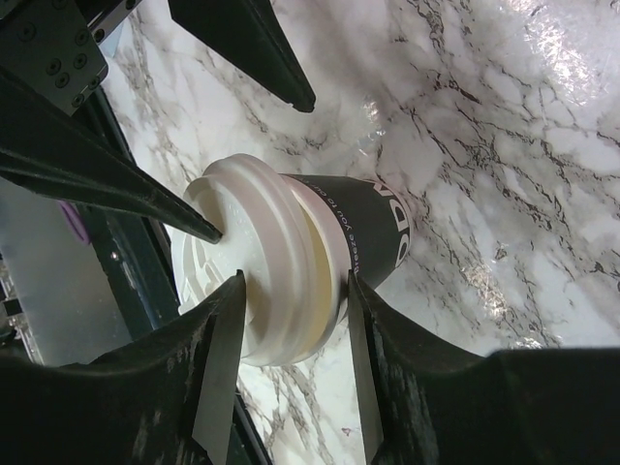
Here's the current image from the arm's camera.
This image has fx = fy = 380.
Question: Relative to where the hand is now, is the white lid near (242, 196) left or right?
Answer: Left.

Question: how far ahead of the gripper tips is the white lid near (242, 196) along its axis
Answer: 0.8 inches.

